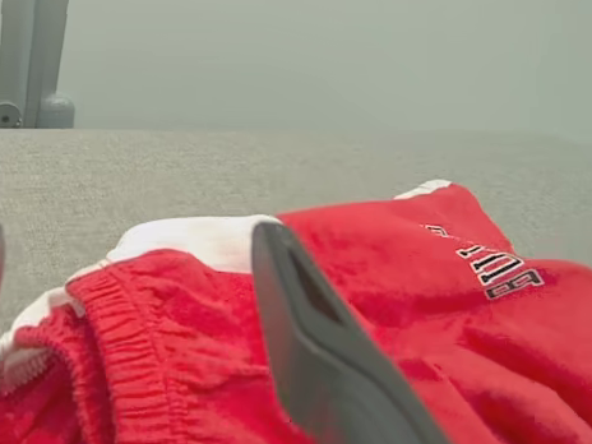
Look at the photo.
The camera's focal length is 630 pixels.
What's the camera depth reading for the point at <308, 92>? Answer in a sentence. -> The z-distance from the camera to the point at <308, 92> is 85 cm.
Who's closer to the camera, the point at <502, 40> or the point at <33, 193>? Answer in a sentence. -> Comparing the point at <502, 40> and the point at <33, 193>, the smaller distance from the camera belongs to the point at <33, 193>.
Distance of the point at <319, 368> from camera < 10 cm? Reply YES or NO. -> YES
